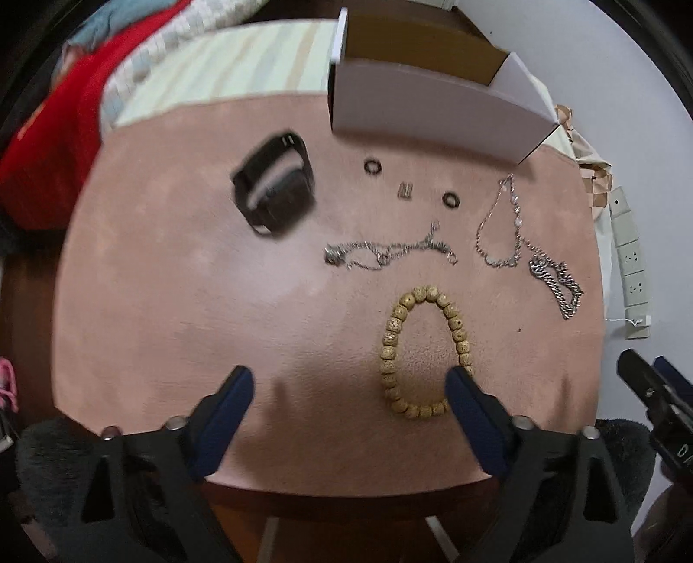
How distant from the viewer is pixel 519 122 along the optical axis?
0.455 feet

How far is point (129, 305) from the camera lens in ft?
0.490

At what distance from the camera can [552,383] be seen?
0.525 ft

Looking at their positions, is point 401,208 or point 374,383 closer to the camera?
point 374,383

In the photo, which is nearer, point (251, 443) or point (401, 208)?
point (251, 443)

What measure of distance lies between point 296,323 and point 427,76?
177 mm

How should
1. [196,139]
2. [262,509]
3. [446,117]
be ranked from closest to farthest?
1. [262,509]
2. [446,117]
3. [196,139]

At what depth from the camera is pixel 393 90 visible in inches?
5.30

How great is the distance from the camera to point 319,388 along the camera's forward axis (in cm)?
15.1

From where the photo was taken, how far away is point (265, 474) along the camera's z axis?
0.450 ft

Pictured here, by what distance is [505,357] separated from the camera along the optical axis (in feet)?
0.529

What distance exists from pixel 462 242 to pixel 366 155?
0.096 m

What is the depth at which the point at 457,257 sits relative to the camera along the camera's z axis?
17.1cm

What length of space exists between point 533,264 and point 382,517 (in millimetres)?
221

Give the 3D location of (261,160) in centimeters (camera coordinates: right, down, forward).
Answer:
(-5.8, -8.9, 15.5)

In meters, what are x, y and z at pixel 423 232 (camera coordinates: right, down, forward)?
(0.051, -0.041, 0.172)

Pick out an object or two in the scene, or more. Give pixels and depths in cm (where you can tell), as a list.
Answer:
- thin silver bracelet [390,251]
- wooden bead bracelet [425,351]
- fine necklace [498,230]
- open white box [433,108]: 14.8 cm
- black watch band [273,182]
- pink tablecloth [173,303]: 15.3 cm

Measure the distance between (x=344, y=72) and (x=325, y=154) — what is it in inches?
2.65
